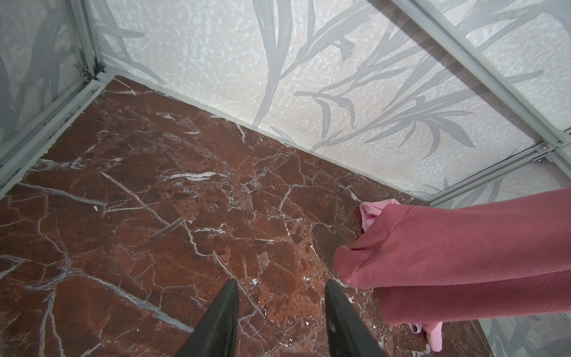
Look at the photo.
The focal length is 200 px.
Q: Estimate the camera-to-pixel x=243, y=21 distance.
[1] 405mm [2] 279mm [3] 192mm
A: 1
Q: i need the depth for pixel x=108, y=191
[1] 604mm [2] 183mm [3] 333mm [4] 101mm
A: 3
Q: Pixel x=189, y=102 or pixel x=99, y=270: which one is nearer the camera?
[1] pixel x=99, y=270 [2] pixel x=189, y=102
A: 1
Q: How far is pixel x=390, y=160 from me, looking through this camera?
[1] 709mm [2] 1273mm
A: 1
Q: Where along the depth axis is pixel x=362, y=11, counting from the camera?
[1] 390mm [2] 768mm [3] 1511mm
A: 1
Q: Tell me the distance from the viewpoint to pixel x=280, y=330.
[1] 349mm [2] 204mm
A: 1
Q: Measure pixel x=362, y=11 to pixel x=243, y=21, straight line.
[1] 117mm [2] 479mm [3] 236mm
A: 3
